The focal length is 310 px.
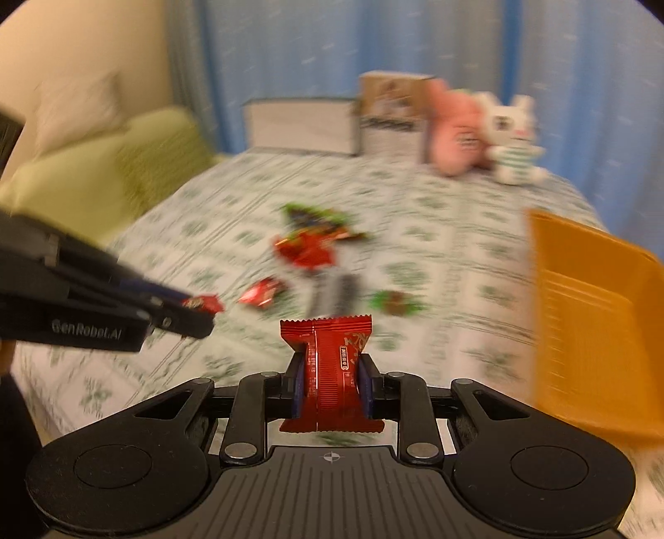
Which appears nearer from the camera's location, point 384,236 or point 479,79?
point 384,236

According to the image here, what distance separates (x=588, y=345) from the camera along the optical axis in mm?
226

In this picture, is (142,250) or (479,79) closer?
(142,250)

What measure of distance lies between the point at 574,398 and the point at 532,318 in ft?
0.312

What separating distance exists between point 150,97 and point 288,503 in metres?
1.820

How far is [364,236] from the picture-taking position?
1.186 ft

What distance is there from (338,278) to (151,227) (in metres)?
0.340

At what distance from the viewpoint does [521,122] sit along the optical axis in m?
0.438

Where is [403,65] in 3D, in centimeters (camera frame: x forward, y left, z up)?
(70.9, -20.9, 63.7)

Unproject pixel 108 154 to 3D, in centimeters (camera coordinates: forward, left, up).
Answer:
(95.1, 91.6, 55.0)

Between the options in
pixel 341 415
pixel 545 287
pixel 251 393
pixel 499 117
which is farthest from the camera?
pixel 499 117

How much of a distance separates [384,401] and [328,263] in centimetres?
23.9

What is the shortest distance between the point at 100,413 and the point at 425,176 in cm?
58.4

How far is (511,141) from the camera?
45.7cm

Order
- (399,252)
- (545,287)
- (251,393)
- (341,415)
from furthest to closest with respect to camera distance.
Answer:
(399,252), (545,287), (341,415), (251,393)

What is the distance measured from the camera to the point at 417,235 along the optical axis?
1.230 ft

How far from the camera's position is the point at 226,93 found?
1168mm

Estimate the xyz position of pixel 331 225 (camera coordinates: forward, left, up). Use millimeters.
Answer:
(363, -1, 73)

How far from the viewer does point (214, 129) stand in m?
1.322

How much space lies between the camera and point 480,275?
0.314m

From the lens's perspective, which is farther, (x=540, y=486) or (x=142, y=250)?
(x=142, y=250)

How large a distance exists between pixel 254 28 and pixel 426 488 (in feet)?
4.579

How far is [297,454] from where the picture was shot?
57mm
